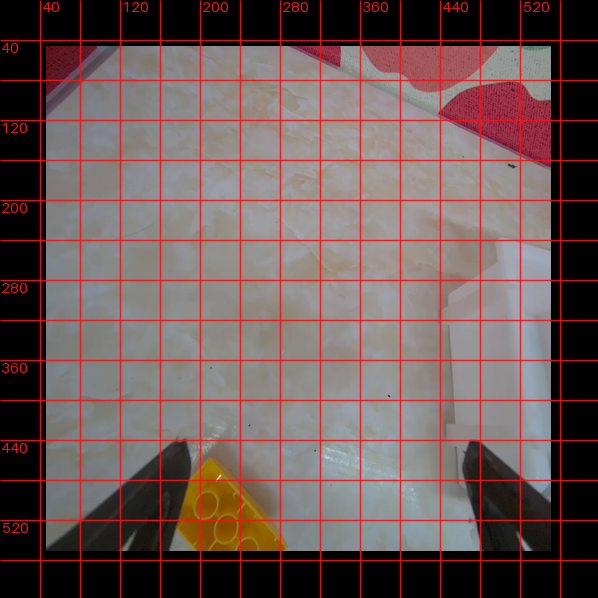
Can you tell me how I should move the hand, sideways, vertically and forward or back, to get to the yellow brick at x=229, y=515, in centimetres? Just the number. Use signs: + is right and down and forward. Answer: (-5.3, 8.8, 2.9)
